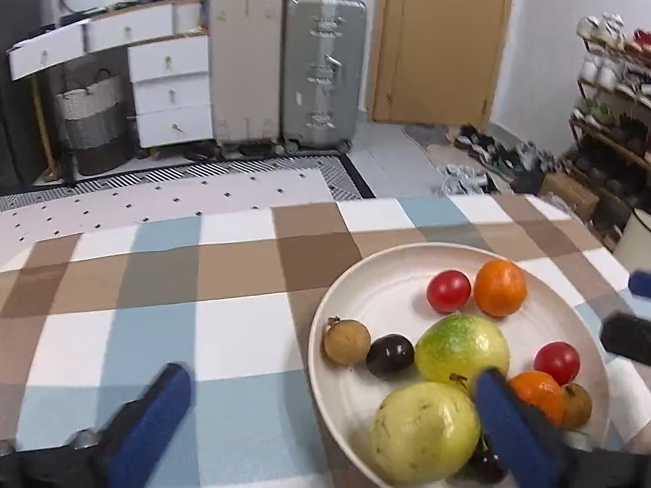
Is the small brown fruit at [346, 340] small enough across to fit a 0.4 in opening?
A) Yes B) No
B
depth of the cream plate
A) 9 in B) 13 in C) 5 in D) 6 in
A
